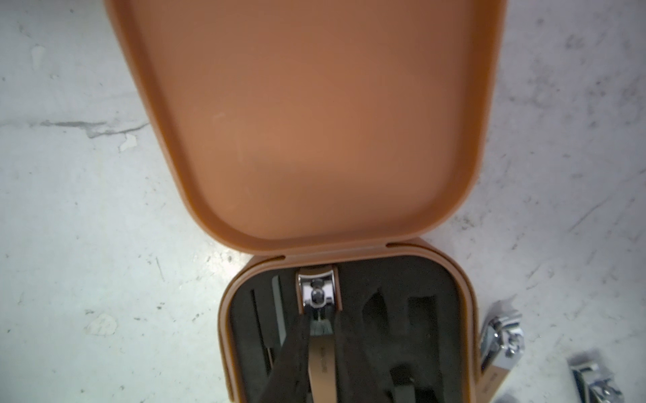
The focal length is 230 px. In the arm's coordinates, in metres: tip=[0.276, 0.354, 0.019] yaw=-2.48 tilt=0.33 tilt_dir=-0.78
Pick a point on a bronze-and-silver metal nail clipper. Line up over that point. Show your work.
Bronze-and-silver metal nail clipper: pixel (318, 296)
Spot straight below the gripper: (320, 326)
Error right in the picture: about -0.001 m
Error up in the picture: about 0.017 m
Picture right, in the arm's axes = (cos(yaw), sin(yaw)) = (cos(-2.48), sin(-2.48)) = (-0.789, -0.614)
Picture up, in the arm's axes = (-sin(yaw), cos(yaw)) = (0.614, -0.789)
Move = error right * picture right + error up * picture up = -0.001 * (-0.789, -0.614) + 0.017 * (0.614, -0.789) = (0.011, -0.013) m
Goal = tip + move = (0.276, 0.354) + (0.011, -0.013) = (0.287, 0.341) m
Distance to move = sqrt(0.011^2 + (-0.013)^2) = 0.017 m
Lined up before moving (within 0.02 m)? 0.017 < 0.02, so yes
